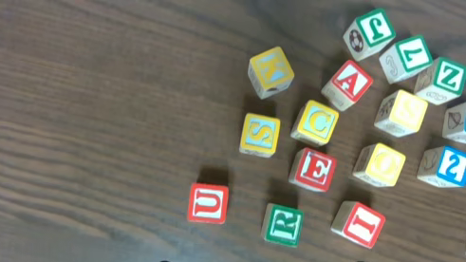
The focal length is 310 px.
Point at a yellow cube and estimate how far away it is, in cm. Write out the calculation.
Location: (317, 120)
Edges: (307, 143), (324, 104)
Size in pixels = √((324 − 307)² + (143 − 104)²) = 43 px
Real size ≈ 3.6 cm
Depth = focal length × real size / size in pixels = 310 × 3.6 / 43 = 26.0 cm
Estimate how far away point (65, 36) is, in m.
0.28
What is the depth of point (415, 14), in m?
0.32
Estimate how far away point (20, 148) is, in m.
0.27
